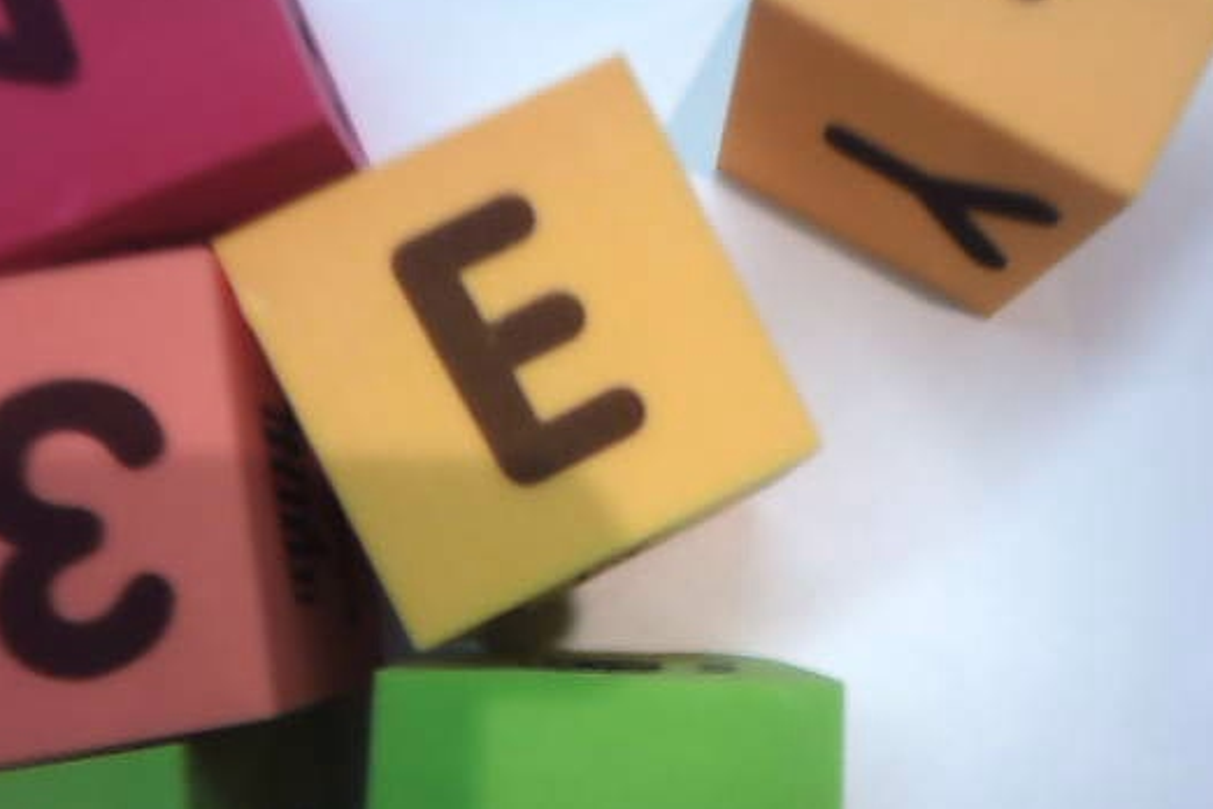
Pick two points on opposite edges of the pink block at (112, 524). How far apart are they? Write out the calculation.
Actual size: about 5.0 cm
Opposite edges: (70, 268), (148, 739)
Apparent size = sqrt((148 - 70)^2 + (739 - 268)^2) = 477 px
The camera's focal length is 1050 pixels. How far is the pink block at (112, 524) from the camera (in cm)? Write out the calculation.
Depth = focal length * actual size / apparent size = 1050 * 5.0 / 477 = 11.0 cm
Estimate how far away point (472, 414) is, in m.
0.114
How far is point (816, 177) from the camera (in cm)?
15.4
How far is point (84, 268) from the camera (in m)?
0.112
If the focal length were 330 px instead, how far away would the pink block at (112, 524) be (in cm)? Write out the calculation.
Depth = focal length * actual size / apparent size = 330 * 5.0 / 477 = 3.5 cm
